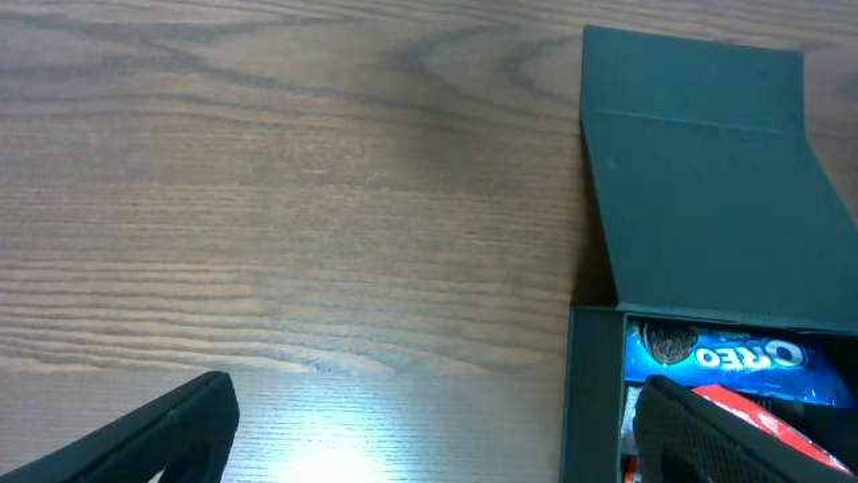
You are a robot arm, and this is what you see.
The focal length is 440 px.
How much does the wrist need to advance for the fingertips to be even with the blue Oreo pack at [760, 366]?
Depth-wise, along the approach, the blue Oreo pack at [760, 366] lies in front of the fingers by 0.164 meters.
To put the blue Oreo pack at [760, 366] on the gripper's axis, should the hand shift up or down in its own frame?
In the tool frame, the vertical direction toward the blue Oreo pack at [760, 366] is down.
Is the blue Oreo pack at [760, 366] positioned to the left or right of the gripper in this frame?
Relative to the gripper, the blue Oreo pack at [760, 366] is on the right.
